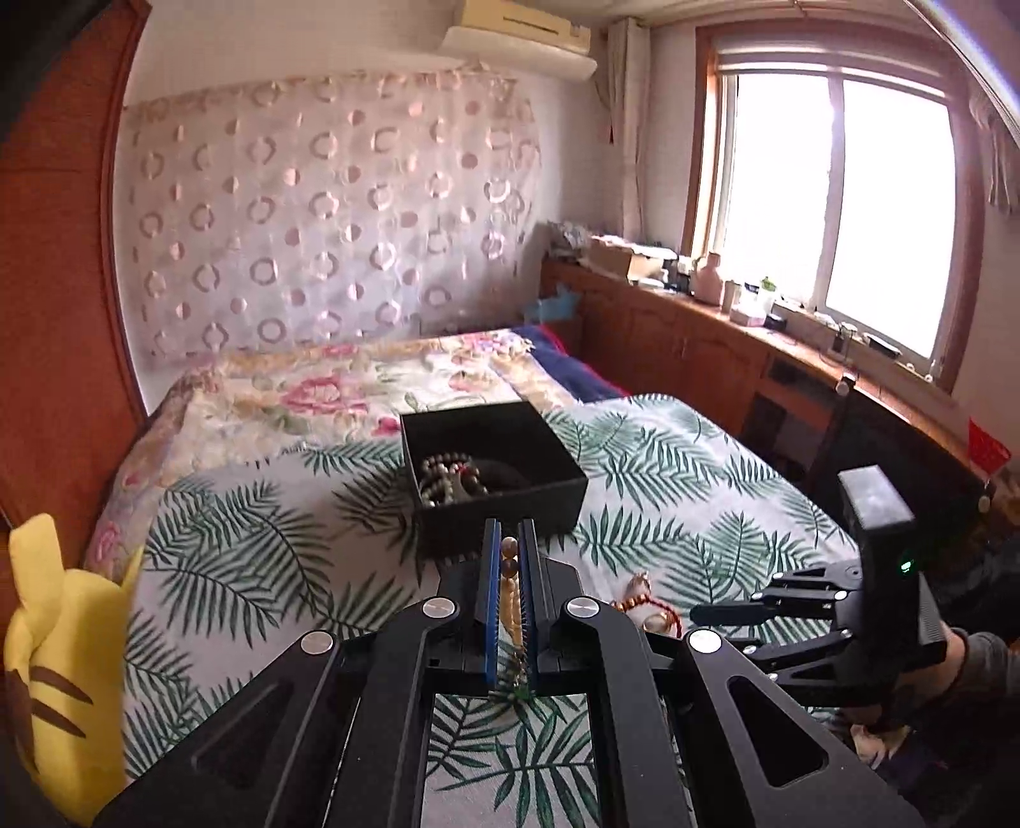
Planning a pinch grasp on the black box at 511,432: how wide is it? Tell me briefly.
14.5 centimeters or so.
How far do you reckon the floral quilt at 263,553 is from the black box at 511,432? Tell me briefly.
Looks like 25.8 centimeters.
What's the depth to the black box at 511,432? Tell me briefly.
It's roughly 39.1 centimeters from the lens.
